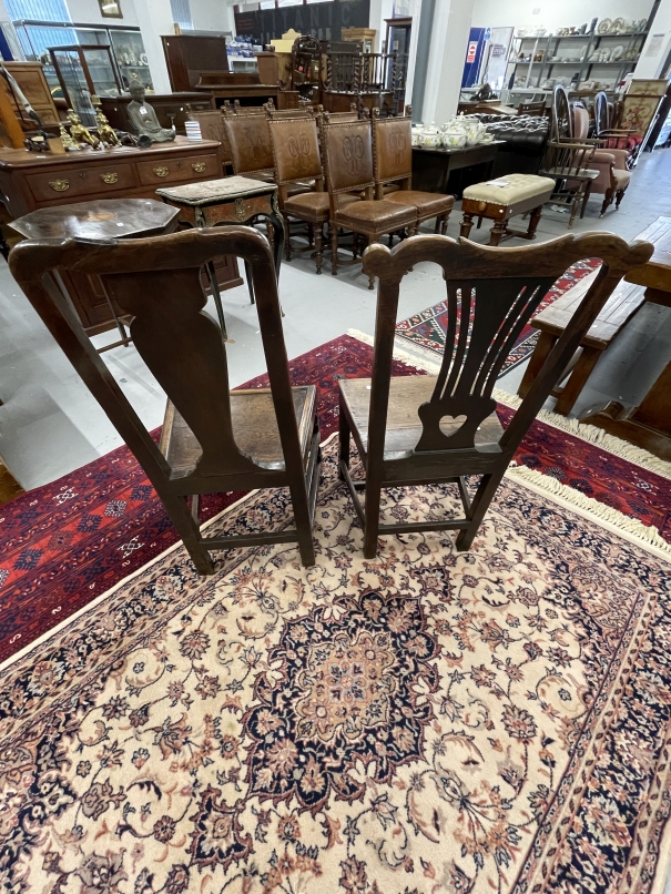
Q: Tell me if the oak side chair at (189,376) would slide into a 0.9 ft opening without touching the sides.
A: no
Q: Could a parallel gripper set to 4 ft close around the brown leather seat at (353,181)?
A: yes
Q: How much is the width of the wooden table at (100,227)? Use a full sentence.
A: The span of the wooden table at (100,227) from edge to edge is 2.0 ft.
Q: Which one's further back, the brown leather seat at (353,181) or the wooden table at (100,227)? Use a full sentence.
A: Depth comparison of the brown leather seat at (353,181) and the wooden table at (100,227): the farther is the brown leather seat.
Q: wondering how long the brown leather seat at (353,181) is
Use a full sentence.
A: The true length of the brown leather seat at (353,181), not its pixel size, is 3.4 ft.
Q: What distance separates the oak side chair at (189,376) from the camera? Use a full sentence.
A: The oak side chair at (189,376) lies at roughly 3.7 ft from the camera.
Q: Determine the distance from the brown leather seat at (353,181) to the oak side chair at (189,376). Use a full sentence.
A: Taking depth into account, the brown leather seat at (353,181) and the oak side chair at (189,376) are 8.4 ft apart.
